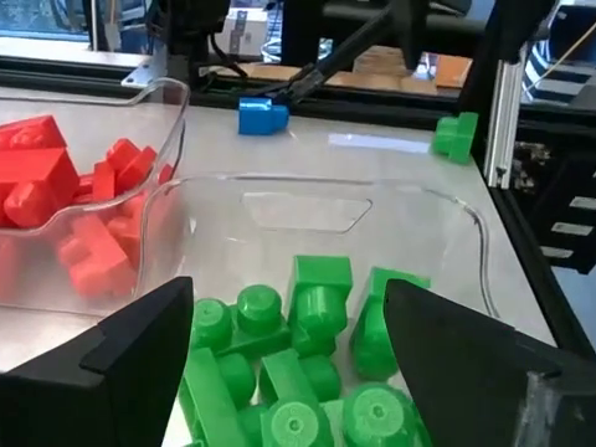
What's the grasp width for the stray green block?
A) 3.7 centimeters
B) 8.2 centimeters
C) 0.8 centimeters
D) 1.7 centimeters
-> A) 3.7 centimeters
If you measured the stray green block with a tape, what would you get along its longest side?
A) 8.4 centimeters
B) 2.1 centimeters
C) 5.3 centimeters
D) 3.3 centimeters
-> C) 5.3 centimeters
